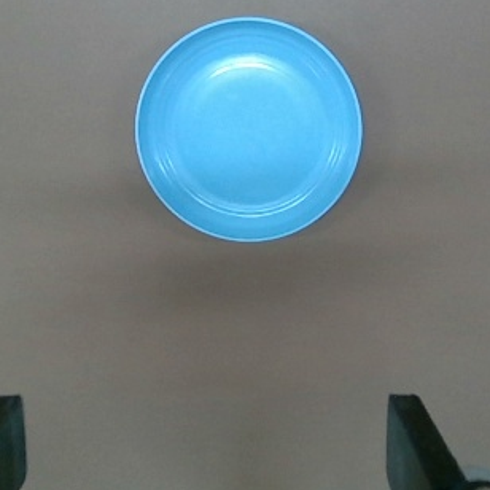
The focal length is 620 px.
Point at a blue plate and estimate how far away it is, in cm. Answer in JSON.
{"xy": [250, 128], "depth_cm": 55.4}
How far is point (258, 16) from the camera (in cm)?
54.1
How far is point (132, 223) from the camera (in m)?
0.58
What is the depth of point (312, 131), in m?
0.55
